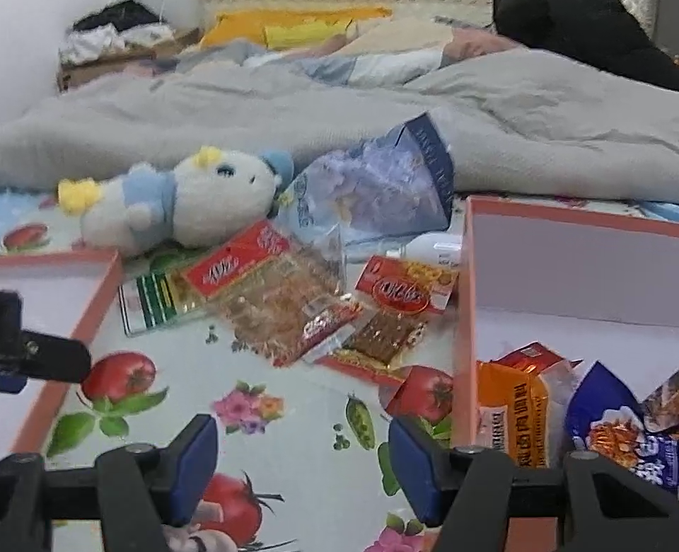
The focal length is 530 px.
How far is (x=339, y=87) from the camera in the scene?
964mm

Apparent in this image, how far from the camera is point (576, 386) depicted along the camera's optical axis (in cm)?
35.9

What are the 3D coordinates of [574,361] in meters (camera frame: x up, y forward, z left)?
(-0.073, 0.427, -0.209)

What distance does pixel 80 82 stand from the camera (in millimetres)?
1674

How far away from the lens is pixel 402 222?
56.6cm

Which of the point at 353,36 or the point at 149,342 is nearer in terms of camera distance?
the point at 149,342

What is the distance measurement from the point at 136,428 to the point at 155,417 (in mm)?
17

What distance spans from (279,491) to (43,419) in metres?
0.198

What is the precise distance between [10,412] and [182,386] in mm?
158

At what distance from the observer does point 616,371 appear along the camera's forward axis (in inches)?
16.66

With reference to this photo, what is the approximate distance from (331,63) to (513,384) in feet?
2.995

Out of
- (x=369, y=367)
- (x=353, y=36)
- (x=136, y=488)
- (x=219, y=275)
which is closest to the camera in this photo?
(x=136, y=488)

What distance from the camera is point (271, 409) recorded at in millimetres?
399

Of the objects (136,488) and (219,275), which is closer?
(136,488)

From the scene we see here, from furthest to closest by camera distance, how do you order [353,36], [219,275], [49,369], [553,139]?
[353,36], [553,139], [219,275], [49,369]

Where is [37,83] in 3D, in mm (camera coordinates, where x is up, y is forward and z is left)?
(703, 1559, 1062)

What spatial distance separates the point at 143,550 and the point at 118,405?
375 millimetres

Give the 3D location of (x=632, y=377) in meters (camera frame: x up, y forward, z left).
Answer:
(-0.088, 0.415, -0.267)

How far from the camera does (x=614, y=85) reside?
877 millimetres

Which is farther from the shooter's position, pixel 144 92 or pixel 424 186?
pixel 144 92

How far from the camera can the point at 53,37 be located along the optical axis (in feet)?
5.279

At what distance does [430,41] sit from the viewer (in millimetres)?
1084

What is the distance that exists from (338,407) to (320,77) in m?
0.844
